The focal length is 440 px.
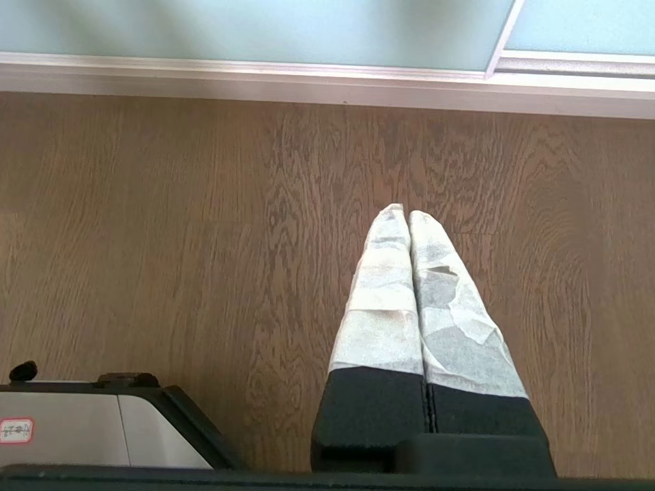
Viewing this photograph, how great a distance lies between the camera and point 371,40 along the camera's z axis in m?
0.63

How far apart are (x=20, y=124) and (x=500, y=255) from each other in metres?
0.85

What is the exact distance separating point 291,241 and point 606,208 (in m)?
0.53

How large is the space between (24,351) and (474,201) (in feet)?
2.46

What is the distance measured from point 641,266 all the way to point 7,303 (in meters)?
1.02

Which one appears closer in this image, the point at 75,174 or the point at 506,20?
the point at 506,20

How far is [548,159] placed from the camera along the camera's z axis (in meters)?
0.72

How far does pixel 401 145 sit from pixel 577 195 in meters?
0.31

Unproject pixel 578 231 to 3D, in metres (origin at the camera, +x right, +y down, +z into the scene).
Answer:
(0.414, -0.023, 0.689)

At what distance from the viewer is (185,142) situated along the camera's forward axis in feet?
2.56

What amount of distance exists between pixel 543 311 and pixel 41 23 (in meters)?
0.86

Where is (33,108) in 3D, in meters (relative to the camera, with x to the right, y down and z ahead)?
(-0.515, -0.241, 0.816)

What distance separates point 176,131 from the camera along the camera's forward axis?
0.79m

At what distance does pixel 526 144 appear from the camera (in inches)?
28.64

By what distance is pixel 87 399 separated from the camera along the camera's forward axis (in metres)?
0.43

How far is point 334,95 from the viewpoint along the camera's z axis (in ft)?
2.47

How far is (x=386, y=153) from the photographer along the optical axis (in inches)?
29.32

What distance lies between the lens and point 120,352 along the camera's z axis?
0.70m

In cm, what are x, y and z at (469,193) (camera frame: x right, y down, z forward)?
(23.8, -8.7, 71.7)
